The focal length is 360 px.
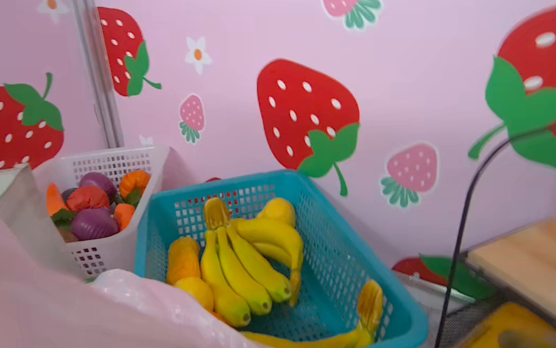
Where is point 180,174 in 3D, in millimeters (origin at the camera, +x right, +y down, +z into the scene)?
(-213, 0, 756)

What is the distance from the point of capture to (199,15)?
1.949 ft

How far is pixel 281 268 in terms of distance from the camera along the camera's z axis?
1.791 ft

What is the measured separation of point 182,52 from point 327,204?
37.3 centimetres

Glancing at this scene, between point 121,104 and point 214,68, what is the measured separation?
292 mm

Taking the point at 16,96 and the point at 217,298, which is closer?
the point at 217,298

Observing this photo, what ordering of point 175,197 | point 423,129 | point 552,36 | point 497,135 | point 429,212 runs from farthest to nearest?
point 175,197 → point 429,212 → point 423,129 → point 497,135 → point 552,36

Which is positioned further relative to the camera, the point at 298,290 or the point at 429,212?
the point at 429,212

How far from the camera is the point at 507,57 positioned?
0.408 meters

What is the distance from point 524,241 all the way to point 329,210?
218 millimetres

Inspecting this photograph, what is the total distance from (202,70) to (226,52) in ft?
0.214

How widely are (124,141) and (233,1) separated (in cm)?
43.6

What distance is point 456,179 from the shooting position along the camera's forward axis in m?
0.477

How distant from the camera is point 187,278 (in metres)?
0.431

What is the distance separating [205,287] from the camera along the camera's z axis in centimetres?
42.8

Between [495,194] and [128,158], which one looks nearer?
[495,194]

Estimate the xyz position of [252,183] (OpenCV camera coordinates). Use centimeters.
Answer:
(-4.5, 1.5, 58.9)

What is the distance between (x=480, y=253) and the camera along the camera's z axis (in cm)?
30.7

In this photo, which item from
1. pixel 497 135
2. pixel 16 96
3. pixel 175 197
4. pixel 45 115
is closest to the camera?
pixel 497 135

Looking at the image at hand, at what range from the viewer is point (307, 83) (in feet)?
1.768

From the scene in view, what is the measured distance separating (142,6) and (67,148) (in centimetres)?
32.6

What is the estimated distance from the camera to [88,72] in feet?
2.446

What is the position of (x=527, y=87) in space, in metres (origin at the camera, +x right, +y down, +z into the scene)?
(0.266, -0.088, 0.408)
